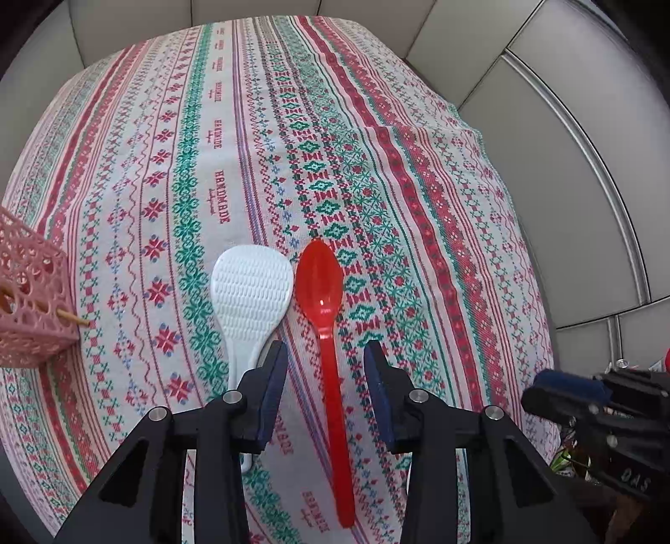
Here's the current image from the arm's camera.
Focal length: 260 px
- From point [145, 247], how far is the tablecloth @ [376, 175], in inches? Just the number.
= 6.8
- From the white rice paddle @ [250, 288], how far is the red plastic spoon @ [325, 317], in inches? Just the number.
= 1.8
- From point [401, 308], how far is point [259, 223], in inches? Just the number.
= 4.1
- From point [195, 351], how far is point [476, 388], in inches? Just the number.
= 7.6
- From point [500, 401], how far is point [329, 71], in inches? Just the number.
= 14.7
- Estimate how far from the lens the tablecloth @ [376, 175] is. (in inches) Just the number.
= 7.2
